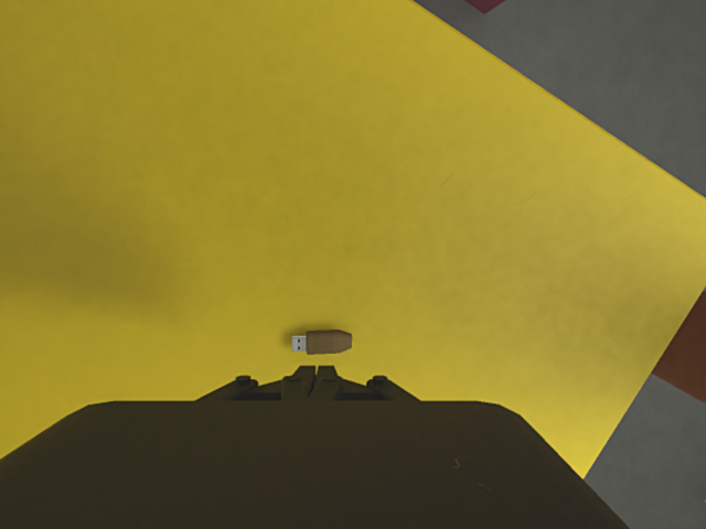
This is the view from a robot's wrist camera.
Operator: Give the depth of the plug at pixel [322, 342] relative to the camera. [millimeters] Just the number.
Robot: 205
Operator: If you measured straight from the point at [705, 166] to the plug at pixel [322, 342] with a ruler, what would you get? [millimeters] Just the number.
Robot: 1226
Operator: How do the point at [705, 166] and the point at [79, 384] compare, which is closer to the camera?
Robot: point at [79, 384]
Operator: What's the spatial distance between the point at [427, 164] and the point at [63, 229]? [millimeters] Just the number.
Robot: 158
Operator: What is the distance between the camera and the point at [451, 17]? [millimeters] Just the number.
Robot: 858
